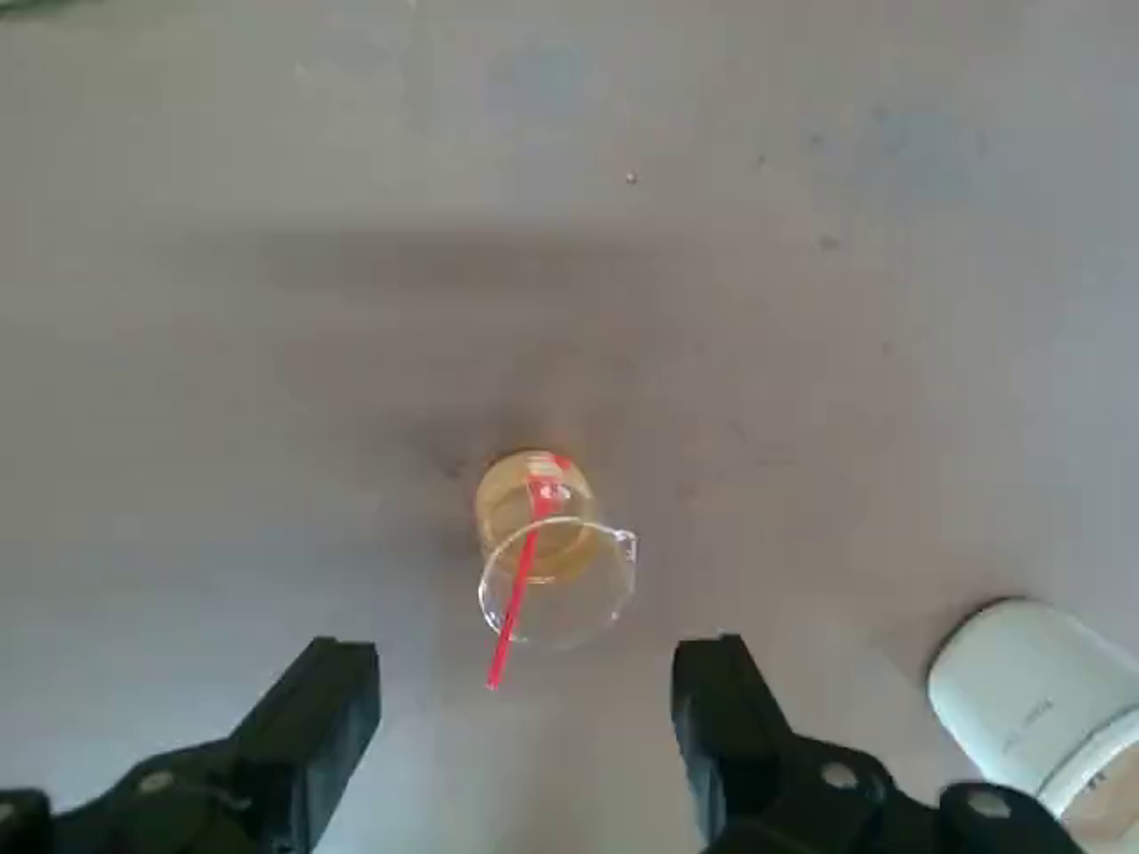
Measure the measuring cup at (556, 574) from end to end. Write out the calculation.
Actual size ≈ 10.7 cm
Edge pixels: (556, 454), (556, 646)
Size in the image = 646 - 454 = 192 px
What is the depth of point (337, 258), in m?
0.35
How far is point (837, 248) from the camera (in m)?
0.40
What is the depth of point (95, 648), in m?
0.41
